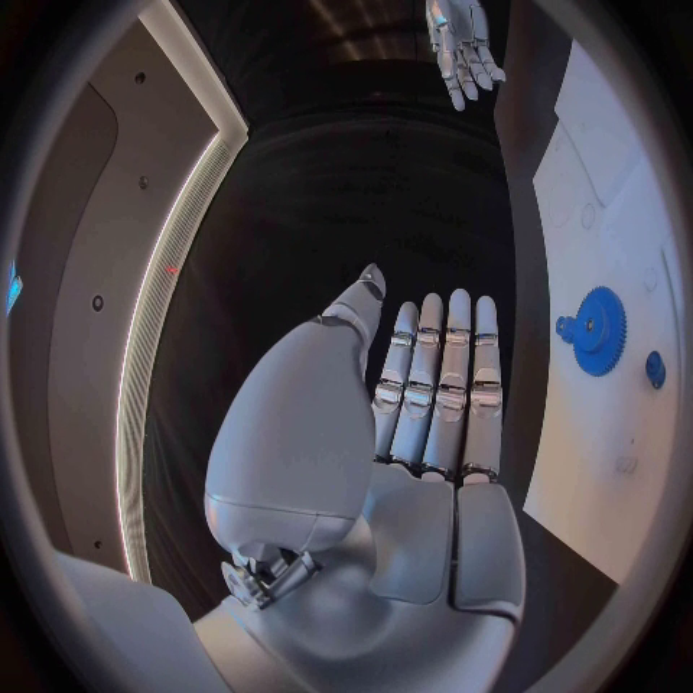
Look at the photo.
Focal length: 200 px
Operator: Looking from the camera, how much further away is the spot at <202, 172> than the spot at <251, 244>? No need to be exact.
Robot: about 7 inches
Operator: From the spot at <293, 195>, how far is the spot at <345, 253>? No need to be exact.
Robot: about 16 inches
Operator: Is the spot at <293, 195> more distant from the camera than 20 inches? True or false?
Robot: true
